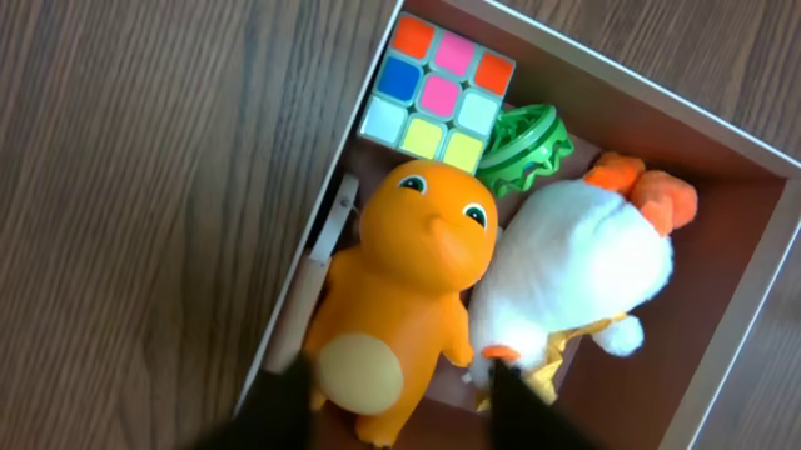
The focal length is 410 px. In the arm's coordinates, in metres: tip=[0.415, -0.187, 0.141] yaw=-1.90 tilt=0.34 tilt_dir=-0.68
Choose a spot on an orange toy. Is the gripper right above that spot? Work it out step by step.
Orange toy: at (391, 320)
Where the gripper would land: (376, 279)
Offset right in the image ≈ 0.006 m
Offset up in the image ≈ -0.017 m
Image right, in the arm's axes = (cos(yaw), sin(yaw)) = (cos(-1.90), sin(-1.90)) = (-0.323, -0.946)
Image up, in the arm's axes = (-sin(yaw), cos(yaw)) = (0.946, -0.323)
Move = offset right * image right + offset up * image up = 0.006 * (-0.323, -0.946) + (-0.017) * (0.946, -0.323) = (-0.018, 0.000) m
Target = tip + move = (0.415, -0.187) + (-0.018, 0.000) = (0.397, -0.187) m
Length of the move = sqrt((-0.018)^2 + 0.000^2) = 0.018 m
Lined up (within 0.02 m)? 0.018 < 0.02, so yes
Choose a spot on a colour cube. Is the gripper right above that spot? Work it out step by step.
Colour cube: at (434, 101)
Where the gripper would land: (376, 279)
Offset right in the image ≈ 0.028 m
Offset up in the image ≈ 0.077 m
Image right, in the arm's axes = (cos(yaw), sin(yaw)) = (cos(-1.90), sin(-1.90)) = (-0.323, -0.946)
Image up, in the arm's axes = (-sin(yaw), cos(yaw)) = (0.946, -0.323)
Move = offset right * image right + offset up * image up = 0.028 * (-0.323, -0.946) + 0.077 * (0.946, -0.323) = (0.064, -0.051) m
Target = tip + move = (0.415, -0.187) + (0.064, -0.051) = (0.479, -0.238) m
Length of the move = sqrt(0.064^2 + (-0.051)^2) = 0.082 m
Lined up (within 0.02 m)? 0.082 >= 0.02, so no
